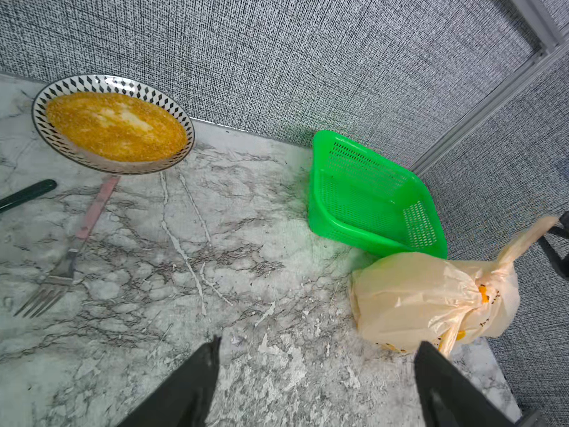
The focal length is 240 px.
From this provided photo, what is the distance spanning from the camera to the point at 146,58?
0.474m

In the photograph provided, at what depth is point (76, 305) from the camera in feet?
1.029

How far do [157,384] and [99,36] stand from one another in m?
0.511

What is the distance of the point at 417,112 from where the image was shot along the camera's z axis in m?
0.661

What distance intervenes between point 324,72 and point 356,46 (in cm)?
8.0

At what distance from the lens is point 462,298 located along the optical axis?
298mm

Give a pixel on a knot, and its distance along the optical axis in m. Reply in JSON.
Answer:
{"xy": [477, 293], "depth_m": 0.296}

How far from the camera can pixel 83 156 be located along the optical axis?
1.255 ft

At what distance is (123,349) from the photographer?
30.8 centimetres

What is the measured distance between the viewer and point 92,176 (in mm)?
397

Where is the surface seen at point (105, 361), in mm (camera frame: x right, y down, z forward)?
(-203, 159, 297)

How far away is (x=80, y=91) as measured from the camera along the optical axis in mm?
389

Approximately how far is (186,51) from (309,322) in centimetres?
51.5

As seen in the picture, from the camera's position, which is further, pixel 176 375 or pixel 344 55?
pixel 344 55

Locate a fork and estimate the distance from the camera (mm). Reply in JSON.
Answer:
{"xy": [73, 251], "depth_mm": 339}

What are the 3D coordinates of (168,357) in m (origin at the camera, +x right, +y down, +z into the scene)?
(-0.145, 0.171, 0.319)

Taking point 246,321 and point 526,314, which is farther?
point 526,314

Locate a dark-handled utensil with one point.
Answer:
[11, 201]

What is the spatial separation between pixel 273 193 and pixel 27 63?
447 mm

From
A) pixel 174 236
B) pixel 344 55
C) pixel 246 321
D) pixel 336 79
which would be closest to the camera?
pixel 246 321
